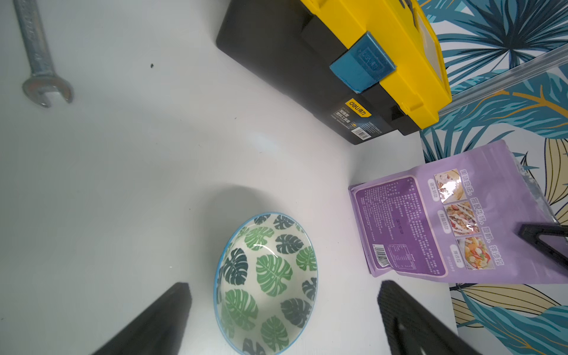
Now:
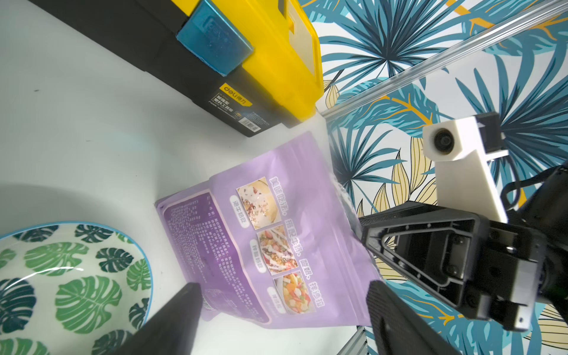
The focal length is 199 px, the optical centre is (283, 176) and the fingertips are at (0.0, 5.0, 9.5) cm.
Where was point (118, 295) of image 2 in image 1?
[289, 272]
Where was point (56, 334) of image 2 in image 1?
[258, 293]
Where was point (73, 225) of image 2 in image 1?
[276, 215]
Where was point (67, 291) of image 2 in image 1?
[261, 263]
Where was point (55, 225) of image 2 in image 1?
[269, 214]
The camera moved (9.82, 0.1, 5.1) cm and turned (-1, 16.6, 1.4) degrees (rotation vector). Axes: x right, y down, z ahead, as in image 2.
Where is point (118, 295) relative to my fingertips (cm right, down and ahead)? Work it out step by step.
Same point in image 1: (289, 272)
Lens distortion: small
With the camera's turn undone = (289, 272) rotated by (1, -16.6, -1.4) degrees = (233, 271)
Disparity in x = 233 - 118 = 115 px
Pixels from centre = 233 - 283 = -50 px
Depth = (focal length · move right - pixels from centre · move ahead) / disparity = (199 · 9.82 - (-50) · 5.1) / 115 = (1954.18 - (-255)) / 115 = 2209.18 / 115 = 19.2 cm
Right of the camera ≈ -16.1 cm
Down from the camera ≈ 10.9 cm
Offset = (right, down, depth) - fingertips = (-16.1, 10.9, 19.2) - (0.0, 5.0, 9.5) = (-16.1, 5.9, 9.7) cm
Between the fingers? no
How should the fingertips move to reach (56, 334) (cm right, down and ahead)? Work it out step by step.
Same point in image 1: (258, 293)
Lens distortion: small
With the camera's turn undone = (258, 293) rotated by (1, -16.6, -1.4) degrees = (199, 299)
Disparity in x = 199 - 56 = 143 px
Pixels from centre = 199 - 283 = -84 px
Depth = (focal length · move right - pixels from centre · move ahead) / disparity = (199 · 9.82 - (-84) · 5.1) / 143 = (1954.18 - (-428.4)) / 143 = 2382.58 / 143 = 16.7 cm
Right of the camera ≈ -19.1 cm
Down from the camera ≈ 12.5 cm
Offset = (right, down, depth) - fingertips = (-19.1, 12.5, 16.7) - (0.0, 5.0, 9.5) = (-19.1, 7.5, 7.2) cm
Between the fingers? no
